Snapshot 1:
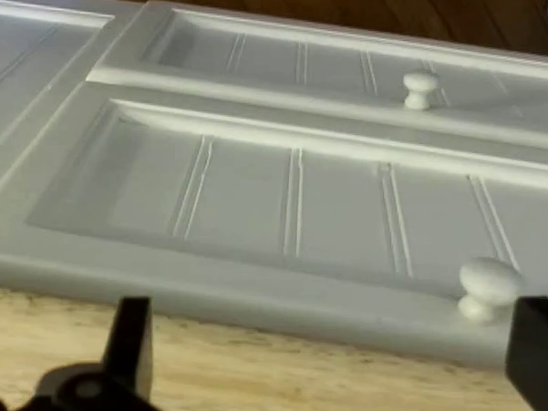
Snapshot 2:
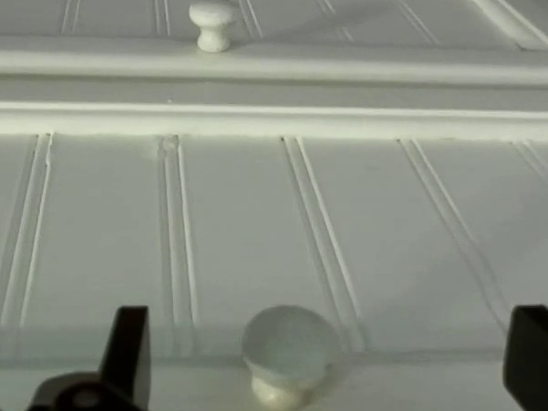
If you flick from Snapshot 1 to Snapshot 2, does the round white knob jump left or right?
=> left
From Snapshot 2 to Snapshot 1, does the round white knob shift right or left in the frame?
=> right
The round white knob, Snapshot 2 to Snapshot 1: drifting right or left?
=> right
